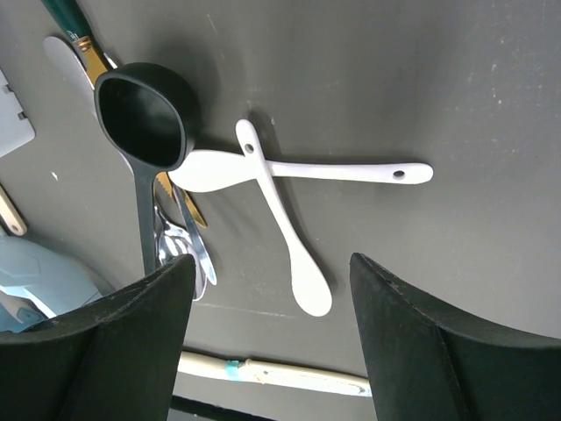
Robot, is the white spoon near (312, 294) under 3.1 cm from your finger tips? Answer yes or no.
no
